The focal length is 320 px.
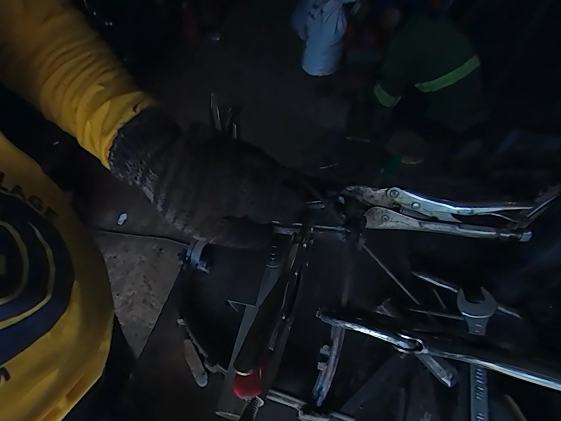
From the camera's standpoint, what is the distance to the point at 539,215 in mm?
312

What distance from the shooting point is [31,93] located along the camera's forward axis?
297 mm

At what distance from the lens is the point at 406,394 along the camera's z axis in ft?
0.992

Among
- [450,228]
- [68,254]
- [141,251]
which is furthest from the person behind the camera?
[141,251]

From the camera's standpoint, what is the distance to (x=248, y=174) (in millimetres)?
253

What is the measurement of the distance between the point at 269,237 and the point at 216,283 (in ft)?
0.393

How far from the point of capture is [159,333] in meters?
0.336

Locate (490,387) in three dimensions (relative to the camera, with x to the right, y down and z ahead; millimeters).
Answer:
(207, 175, 313)

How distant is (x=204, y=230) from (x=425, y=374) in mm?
263

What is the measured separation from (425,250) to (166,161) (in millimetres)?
355

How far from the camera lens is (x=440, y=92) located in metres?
1.345

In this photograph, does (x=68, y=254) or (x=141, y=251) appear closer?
(x=68, y=254)

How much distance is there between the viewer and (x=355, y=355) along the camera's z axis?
1.089 feet

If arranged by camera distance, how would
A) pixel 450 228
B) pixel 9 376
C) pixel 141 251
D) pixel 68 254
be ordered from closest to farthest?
pixel 9 376
pixel 68 254
pixel 450 228
pixel 141 251

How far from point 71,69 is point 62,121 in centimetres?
4.9

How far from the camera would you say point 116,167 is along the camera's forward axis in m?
0.258

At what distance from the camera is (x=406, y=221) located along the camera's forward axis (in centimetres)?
31.4

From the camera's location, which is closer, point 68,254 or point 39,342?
point 39,342

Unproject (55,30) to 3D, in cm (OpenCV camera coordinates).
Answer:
(-19.2, -15.3, 27.1)

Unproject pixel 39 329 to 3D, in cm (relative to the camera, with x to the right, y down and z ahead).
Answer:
(-18.7, 9.2, 24.6)

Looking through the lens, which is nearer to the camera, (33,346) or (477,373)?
(33,346)

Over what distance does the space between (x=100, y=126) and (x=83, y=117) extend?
0.026 meters
